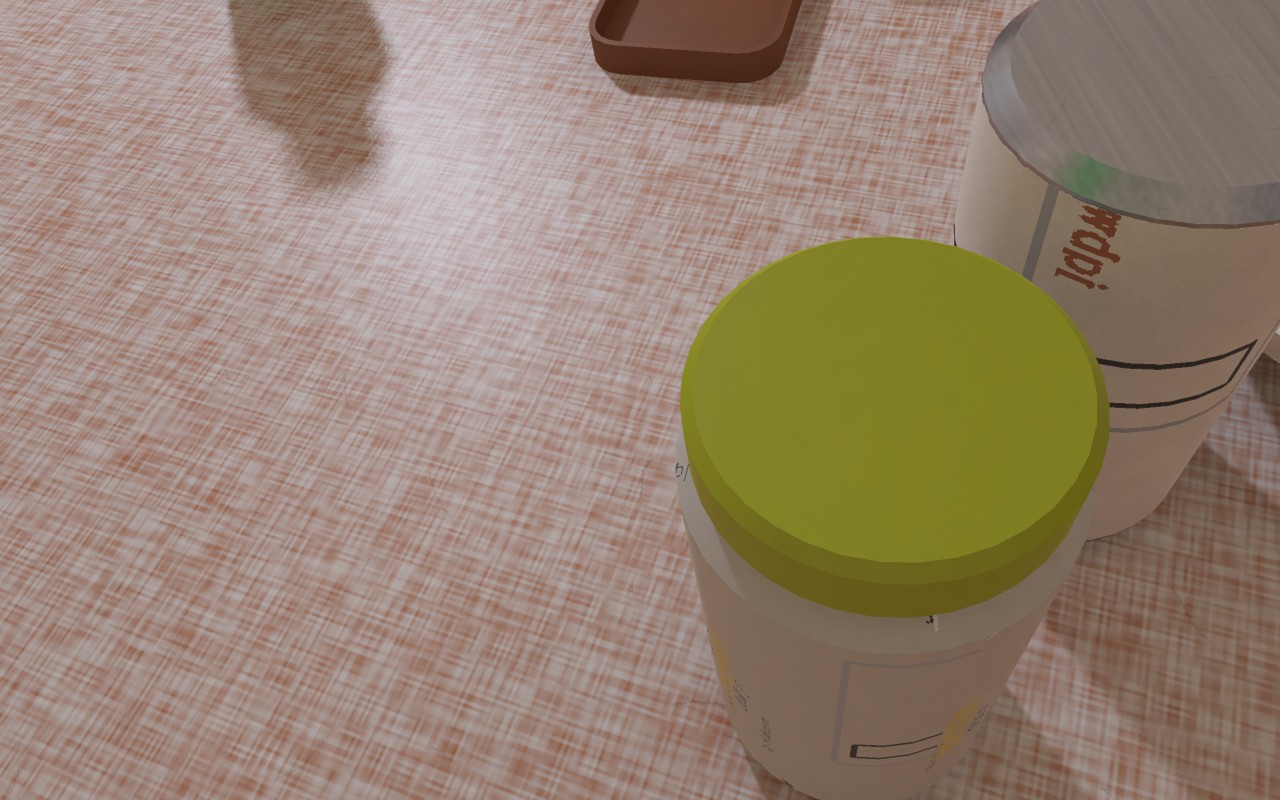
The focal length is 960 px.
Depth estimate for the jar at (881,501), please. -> ~0.12 metres
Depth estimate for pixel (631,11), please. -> ~0.39 metres
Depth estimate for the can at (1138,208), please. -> ~0.15 metres
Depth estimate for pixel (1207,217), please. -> ~0.15 metres
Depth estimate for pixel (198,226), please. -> ~0.36 metres
